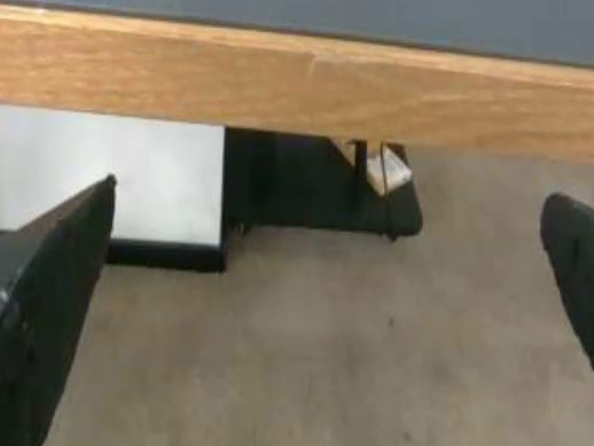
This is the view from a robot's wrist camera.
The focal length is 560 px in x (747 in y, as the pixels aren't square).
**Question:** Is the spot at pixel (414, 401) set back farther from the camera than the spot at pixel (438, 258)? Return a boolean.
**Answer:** false

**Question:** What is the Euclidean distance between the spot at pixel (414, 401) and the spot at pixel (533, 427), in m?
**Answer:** roughly 0.214 meters

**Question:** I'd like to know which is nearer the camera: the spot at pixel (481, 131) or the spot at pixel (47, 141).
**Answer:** the spot at pixel (481, 131)

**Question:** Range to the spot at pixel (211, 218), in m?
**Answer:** roughly 1.086 meters

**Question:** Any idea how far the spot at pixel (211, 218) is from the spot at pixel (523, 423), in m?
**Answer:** roughly 0.635 meters

